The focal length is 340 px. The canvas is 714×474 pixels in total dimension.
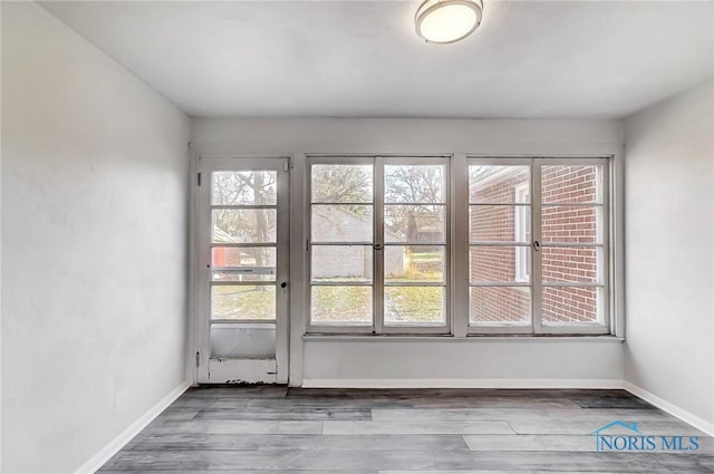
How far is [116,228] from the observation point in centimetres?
219

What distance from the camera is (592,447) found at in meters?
2.20

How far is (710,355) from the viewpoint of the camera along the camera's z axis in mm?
2363

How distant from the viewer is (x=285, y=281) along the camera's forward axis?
10.3 ft

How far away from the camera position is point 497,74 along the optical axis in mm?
2277

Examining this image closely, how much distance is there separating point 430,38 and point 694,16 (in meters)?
1.31

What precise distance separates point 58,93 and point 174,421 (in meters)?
2.25

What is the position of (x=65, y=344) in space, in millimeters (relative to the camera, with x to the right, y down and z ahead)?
(-1532, 562, 1784)

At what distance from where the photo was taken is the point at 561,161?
3180 mm

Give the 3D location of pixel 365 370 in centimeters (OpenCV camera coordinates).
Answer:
(8, 122, 310)

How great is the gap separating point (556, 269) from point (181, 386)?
357 centimetres

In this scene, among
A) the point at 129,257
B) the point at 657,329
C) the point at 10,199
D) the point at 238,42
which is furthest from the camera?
the point at 657,329

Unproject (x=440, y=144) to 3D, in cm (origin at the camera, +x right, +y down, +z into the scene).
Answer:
(76, -85, 312)

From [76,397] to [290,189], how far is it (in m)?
2.06

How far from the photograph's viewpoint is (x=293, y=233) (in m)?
3.13

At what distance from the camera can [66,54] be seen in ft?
5.90

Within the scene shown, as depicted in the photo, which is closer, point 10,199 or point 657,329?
point 10,199

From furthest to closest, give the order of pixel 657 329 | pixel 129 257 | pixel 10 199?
pixel 657 329 > pixel 129 257 > pixel 10 199

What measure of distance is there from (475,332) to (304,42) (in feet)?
8.90

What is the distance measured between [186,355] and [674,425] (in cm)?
391

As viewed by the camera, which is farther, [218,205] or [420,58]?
[218,205]

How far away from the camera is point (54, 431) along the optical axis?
172cm
